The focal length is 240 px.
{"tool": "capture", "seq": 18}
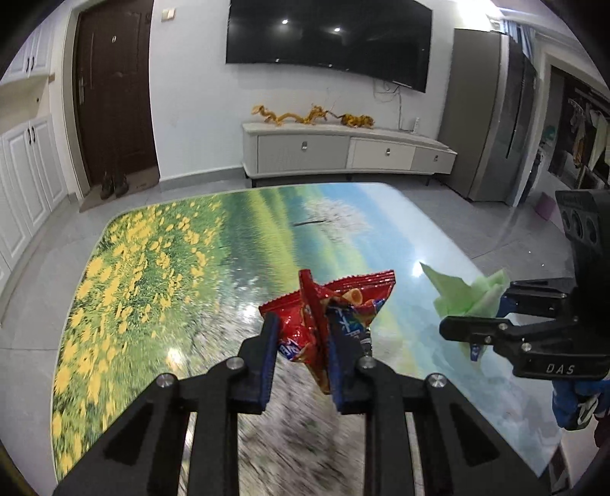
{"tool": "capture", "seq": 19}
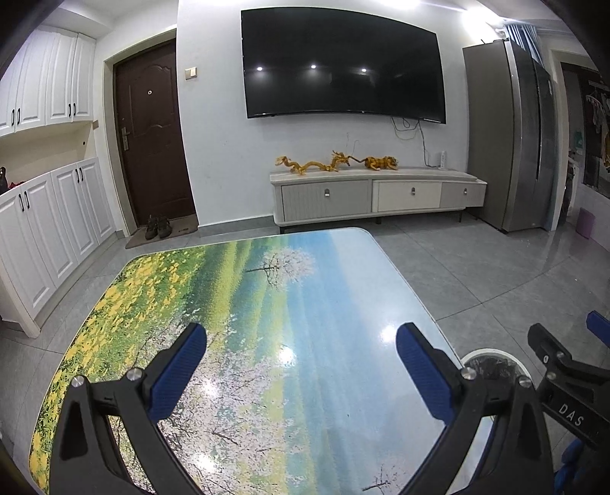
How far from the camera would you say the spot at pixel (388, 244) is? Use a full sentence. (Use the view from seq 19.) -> Measured from the camera, the spot at pixel (388, 244) is 139.9 cm away.
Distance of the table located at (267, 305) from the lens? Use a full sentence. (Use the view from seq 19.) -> From where the picture was taken, the table located at (267, 305) is about 32.3 cm away.
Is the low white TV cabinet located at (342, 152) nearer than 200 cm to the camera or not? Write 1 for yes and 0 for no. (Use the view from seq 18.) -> 1
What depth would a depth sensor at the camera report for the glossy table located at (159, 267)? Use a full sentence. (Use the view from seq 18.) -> Relative to the camera, the glossy table located at (159, 267) sits at a depth of 25.3 cm.
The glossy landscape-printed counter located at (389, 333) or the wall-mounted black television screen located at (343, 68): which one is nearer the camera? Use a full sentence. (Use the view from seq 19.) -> Comparing how far the glossy landscape-printed counter located at (389, 333) and the wall-mounted black television screen located at (343, 68) are from the camera, the nearer is the glossy landscape-printed counter.
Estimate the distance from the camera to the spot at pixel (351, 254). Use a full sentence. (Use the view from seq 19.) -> Looking through the camera, the spot at pixel (351, 254) is about 42.4 cm away.
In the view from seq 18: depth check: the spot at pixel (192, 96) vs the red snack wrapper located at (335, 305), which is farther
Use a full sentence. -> Of the spot at pixel (192, 96) and the red snack wrapper located at (335, 305), the one sitting further away is the spot at pixel (192, 96).
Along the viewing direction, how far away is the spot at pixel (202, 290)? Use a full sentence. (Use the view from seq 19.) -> Seen from the camera, the spot at pixel (202, 290) lies at a depth of 35.8 cm.
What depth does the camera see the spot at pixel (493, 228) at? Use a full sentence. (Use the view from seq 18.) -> Judging by eye, the spot at pixel (493, 228) is 140.3 cm from the camera.
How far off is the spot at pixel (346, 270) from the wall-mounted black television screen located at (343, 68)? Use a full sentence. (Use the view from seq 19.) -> The actual distance between the wall-mounted black television screen located at (343, 68) and the spot at pixel (346, 270) is close to 152.2 cm.
